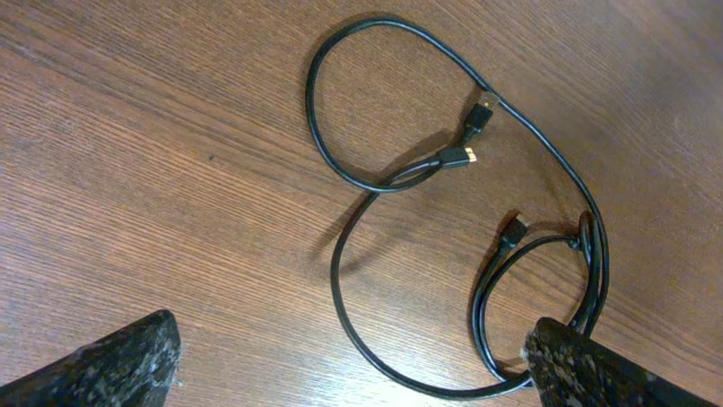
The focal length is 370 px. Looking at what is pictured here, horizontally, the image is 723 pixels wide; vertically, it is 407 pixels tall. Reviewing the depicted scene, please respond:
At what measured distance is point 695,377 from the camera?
1.353 feet

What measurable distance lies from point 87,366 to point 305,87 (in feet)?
0.688

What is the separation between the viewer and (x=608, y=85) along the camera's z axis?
0.341 meters

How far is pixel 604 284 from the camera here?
1.135 ft

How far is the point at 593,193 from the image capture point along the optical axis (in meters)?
0.342

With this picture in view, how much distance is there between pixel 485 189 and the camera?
0.298 metres

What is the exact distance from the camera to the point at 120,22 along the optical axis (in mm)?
206

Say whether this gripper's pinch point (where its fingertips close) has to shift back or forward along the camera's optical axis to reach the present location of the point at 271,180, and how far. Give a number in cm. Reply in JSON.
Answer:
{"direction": "forward", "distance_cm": 14.4}

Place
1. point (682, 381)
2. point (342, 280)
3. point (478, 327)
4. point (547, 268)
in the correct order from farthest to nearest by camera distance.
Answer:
point (682, 381)
point (547, 268)
point (478, 327)
point (342, 280)

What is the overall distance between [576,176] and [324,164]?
0.231 m

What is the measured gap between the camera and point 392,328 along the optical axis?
27.7 centimetres

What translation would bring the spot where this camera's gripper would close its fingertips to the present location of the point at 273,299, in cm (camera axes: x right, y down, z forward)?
(-5.8, 3.0, 14.9)

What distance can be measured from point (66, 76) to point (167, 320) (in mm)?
187

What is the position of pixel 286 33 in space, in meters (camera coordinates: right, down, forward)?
(-0.049, -0.111, 0.238)

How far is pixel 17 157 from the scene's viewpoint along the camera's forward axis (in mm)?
193

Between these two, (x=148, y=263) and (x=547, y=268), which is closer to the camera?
(x=148, y=263)

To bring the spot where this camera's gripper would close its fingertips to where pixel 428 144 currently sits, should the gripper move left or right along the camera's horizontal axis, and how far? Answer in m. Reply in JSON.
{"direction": "right", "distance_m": 0.051}

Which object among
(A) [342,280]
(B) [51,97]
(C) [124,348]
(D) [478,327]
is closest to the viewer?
(C) [124,348]

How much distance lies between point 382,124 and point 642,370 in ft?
0.719

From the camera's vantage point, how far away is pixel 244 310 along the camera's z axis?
9.39 inches

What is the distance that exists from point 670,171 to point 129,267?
0.493m

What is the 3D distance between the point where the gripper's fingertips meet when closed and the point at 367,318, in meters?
0.181

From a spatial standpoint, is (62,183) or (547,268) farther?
(547,268)

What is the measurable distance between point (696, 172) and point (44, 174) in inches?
22.43

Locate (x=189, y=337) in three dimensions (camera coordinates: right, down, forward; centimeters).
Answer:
(-10.8, 8.3, 22.8)

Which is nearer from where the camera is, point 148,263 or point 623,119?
point 148,263

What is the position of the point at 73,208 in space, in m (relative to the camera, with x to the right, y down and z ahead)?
(-0.161, 0.002, 0.203)
